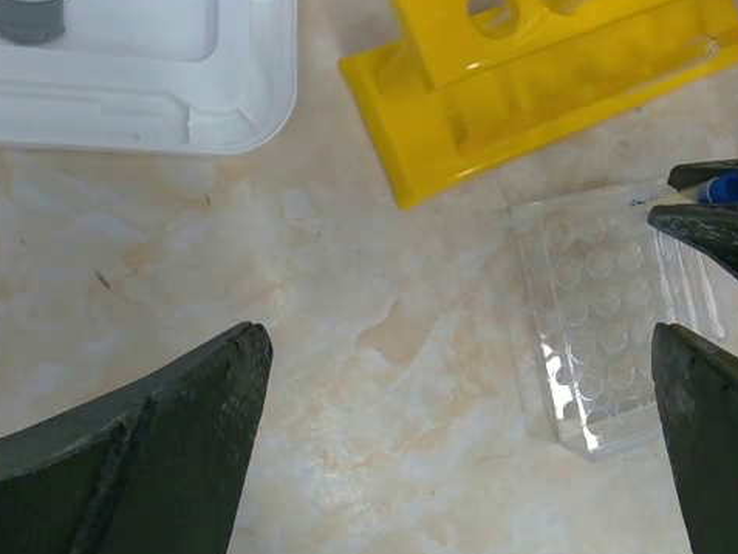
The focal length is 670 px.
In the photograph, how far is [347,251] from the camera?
0.33 metres

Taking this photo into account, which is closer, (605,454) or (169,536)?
(169,536)

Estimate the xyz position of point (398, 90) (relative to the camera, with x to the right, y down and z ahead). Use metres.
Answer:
(0.015, -0.089, 0.317)

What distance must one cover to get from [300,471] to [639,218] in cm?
22.5

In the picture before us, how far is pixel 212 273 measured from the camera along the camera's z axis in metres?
0.32

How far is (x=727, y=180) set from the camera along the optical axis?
23.4cm

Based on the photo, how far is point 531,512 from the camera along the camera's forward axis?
350mm

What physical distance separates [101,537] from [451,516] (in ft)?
0.92

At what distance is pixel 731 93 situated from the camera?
0.38 meters

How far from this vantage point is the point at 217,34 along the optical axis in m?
0.30

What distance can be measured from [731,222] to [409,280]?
0.511 ft

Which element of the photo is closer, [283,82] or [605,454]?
[283,82]

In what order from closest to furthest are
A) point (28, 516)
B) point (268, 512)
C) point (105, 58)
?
point (28, 516), point (105, 58), point (268, 512)

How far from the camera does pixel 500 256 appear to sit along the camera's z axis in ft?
1.13

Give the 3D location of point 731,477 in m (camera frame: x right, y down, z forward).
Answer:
(0.057, 0.032, 0.100)

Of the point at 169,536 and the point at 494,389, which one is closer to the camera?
the point at 169,536

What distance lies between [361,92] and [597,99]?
0.409 feet

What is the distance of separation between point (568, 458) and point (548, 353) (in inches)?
2.32

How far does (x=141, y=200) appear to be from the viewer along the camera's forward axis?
308mm

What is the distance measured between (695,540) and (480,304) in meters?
0.23

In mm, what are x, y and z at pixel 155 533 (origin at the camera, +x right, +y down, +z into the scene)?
(-30, 36, 101)

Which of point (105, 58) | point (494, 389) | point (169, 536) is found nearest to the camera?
point (169, 536)

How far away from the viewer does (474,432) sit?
343 millimetres
